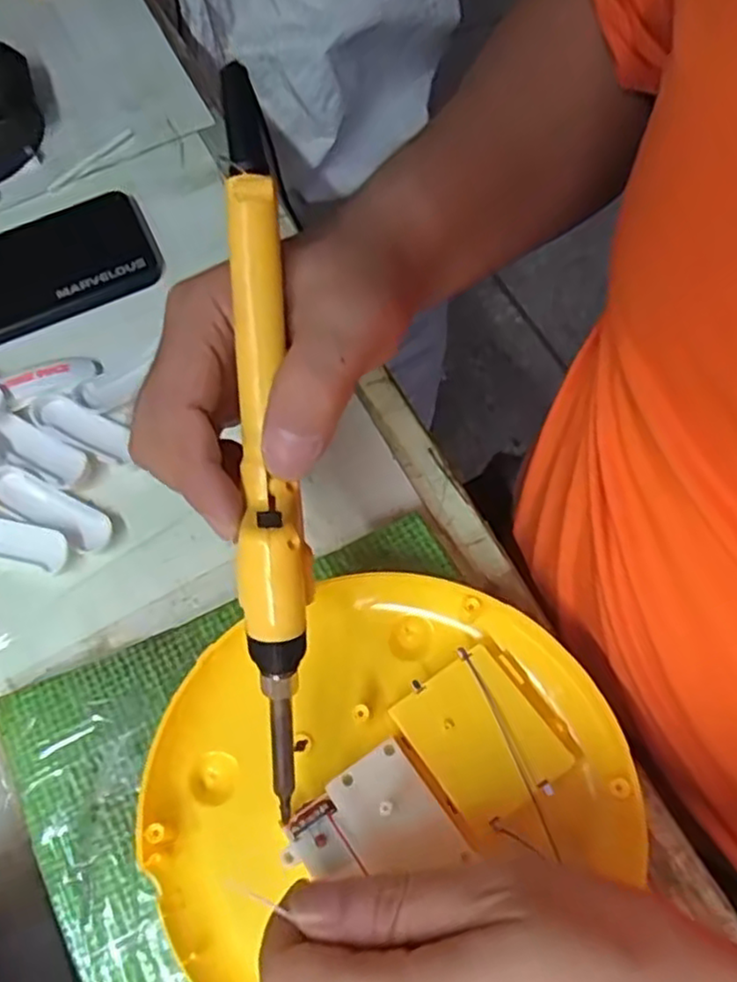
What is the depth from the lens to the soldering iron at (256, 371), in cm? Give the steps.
Opposite edges: (256, 96), (280, 823)
Real size parallel to the image plane: about 23.4 cm
Size in pixels = sqrt((280 - 256)^2 + (823 - 96)^2) = 727 px
Focal length: about 700 px
Distance from the camera = focal length * real size / size in pixels = 700 * 23.4 / 727 = 22.5 cm
